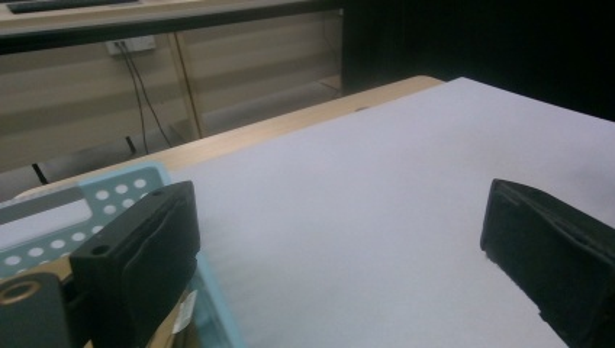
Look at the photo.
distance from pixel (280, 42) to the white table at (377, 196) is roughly 1440 mm
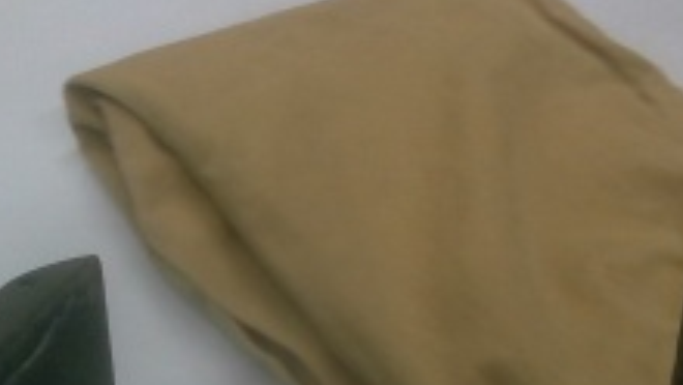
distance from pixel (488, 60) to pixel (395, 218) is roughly 78 mm
